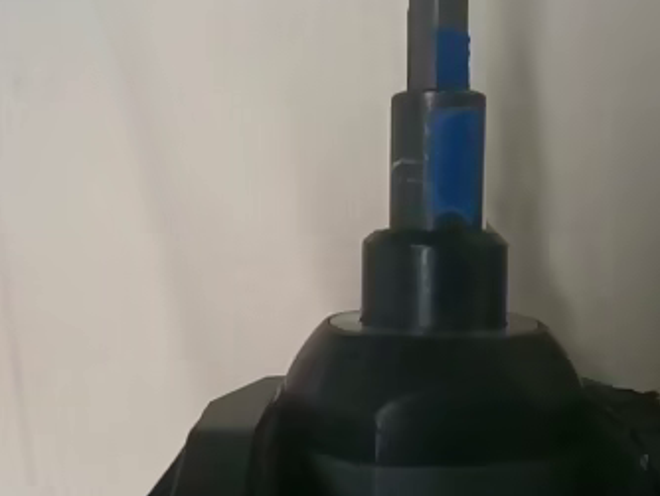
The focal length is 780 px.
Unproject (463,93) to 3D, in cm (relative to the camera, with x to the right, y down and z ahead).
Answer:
(1.5, -1.7, 9.1)

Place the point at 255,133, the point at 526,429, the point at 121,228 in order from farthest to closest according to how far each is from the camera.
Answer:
the point at 121,228, the point at 255,133, the point at 526,429

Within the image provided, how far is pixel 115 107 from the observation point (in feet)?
0.603

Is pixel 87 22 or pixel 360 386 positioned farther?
pixel 87 22

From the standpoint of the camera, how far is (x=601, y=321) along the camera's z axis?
0.293ft

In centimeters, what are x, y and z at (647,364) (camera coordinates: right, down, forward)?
(3.5, 1.3, 8.4)

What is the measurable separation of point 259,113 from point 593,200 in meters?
0.071

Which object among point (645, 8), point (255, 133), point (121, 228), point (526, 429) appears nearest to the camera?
point (526, 429)

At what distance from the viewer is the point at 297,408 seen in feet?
0.266

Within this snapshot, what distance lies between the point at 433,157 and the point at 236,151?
7.0 centimetres

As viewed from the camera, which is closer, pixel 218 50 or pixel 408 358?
pixel 408 358

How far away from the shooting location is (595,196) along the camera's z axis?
0.096m

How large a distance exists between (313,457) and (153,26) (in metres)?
0.123

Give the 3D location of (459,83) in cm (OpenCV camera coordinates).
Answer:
(1.5, -1.9, 9.4)

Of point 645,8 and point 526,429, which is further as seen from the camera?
point 645,8

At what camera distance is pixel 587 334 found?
0.089m

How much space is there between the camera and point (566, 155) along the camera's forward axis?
0.099 meters

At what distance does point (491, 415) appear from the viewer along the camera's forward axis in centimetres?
7.5

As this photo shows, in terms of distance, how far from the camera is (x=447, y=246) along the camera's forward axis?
0.277 ft

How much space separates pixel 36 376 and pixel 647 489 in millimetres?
175

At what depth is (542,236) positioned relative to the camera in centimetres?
9.8

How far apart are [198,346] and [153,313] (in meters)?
0.018
